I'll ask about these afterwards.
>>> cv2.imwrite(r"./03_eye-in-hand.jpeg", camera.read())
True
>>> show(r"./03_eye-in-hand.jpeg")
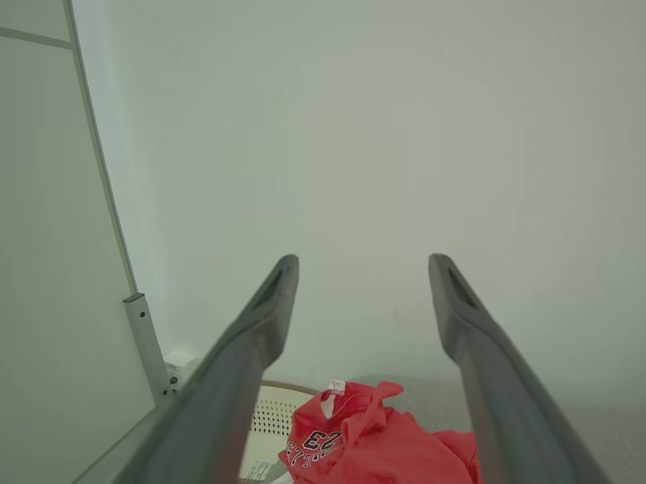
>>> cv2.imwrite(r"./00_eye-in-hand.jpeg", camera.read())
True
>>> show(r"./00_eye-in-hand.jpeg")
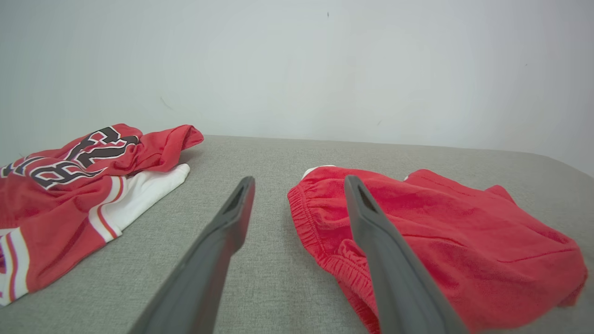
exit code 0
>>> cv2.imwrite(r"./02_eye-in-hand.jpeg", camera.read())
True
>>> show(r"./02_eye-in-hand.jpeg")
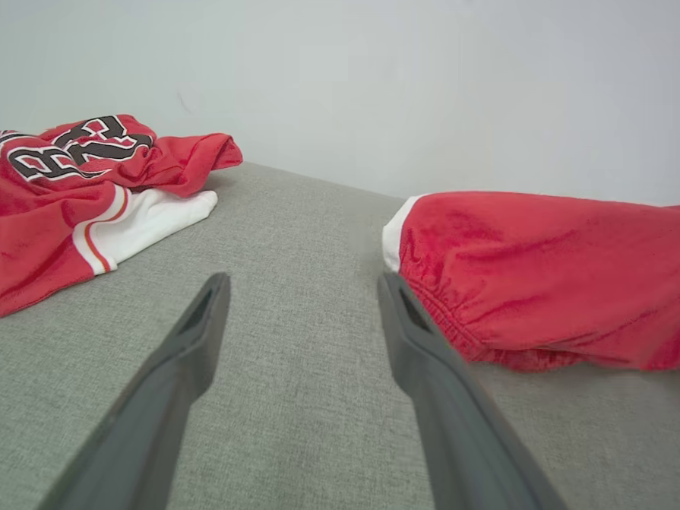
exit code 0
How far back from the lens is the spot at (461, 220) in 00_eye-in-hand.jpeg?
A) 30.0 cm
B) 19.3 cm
B
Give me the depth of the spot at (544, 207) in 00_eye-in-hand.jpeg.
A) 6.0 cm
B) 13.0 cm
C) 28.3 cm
C
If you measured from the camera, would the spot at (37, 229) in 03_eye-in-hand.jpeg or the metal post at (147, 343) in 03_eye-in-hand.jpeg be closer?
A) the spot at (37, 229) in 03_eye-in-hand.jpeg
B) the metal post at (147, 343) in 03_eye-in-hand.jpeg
A
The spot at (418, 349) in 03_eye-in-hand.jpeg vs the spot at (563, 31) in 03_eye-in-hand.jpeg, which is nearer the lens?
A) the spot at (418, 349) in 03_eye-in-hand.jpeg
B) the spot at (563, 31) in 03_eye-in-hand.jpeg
B
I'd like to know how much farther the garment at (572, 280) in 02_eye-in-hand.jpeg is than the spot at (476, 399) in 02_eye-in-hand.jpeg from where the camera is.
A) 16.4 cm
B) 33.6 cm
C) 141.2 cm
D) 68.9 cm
A
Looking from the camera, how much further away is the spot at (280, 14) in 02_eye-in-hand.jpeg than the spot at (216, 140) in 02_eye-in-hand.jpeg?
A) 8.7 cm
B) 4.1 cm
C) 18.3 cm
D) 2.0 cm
C
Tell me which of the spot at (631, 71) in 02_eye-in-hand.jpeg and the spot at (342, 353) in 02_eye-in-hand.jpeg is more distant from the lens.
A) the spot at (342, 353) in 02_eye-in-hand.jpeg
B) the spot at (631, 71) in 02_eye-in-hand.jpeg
B
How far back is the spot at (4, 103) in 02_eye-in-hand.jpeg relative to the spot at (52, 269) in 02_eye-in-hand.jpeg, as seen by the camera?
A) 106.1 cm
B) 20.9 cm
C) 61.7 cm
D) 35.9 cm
D
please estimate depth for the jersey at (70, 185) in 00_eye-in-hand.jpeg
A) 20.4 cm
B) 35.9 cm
A
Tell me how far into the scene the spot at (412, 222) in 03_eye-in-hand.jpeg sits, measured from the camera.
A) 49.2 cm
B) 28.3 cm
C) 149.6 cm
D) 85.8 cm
A
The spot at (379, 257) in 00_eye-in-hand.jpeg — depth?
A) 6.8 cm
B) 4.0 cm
A
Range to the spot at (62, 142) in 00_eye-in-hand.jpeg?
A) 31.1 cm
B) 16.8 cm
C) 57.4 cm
C
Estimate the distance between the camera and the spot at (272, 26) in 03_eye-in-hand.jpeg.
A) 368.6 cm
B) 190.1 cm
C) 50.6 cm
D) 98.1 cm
C
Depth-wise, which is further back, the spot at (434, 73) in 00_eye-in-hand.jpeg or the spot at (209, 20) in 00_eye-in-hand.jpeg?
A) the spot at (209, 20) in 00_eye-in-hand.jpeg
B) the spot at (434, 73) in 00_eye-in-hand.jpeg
B
